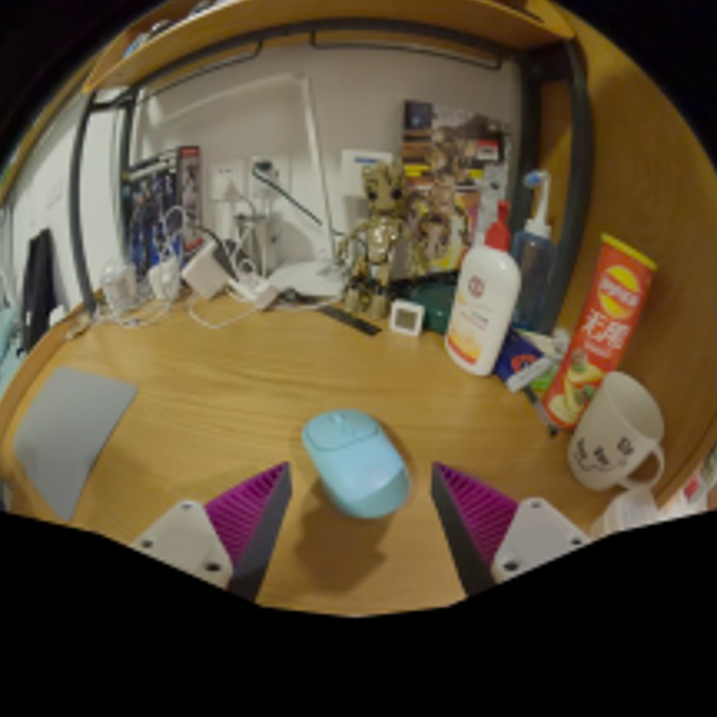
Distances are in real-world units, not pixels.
Input: Straight-line distance, the point at [313, 486] to the point at [194, 164]?
Output: I'd say 62.1 cm.
Input: How far are the point at [426, 353] and the point at [496, 177] from each other?
Output: Best guess: 33.4 cm.
Input: Work out how far the point at [496, 177] is from the camera's viewpoint.
Output: The camera is 38.0 cm from the point at [496, 177].
Input: How far does the camera sit from the point at [313, 486]?
Output: I'd estimate 21.5 cm.
Input: What's the distance from my viewpoint to the point at [575, 416]?
Output: 24.5 cm, roughly.
Input: Given the point at [426, 353] and the point at [390, 532], return the one closer to the camera.
Output: The point at [390, 532].
Input: What distance is the point at [194, 164] from the camera at?
Output: 42.0 cm.
Input: How far away does the point at [429, 310] sit from the point where this was shot?
Output: About 40.0 cm.
